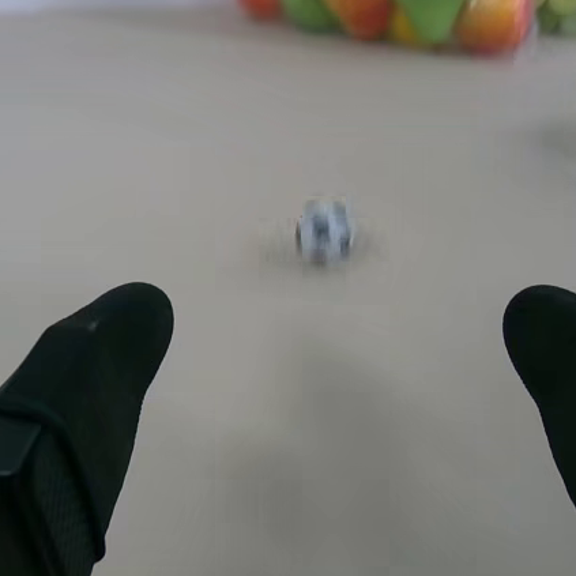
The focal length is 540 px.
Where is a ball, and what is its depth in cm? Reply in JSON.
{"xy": [326, 229], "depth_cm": 22.1}
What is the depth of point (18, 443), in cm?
6.0
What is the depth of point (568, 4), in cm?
56.9
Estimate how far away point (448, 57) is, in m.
0.489
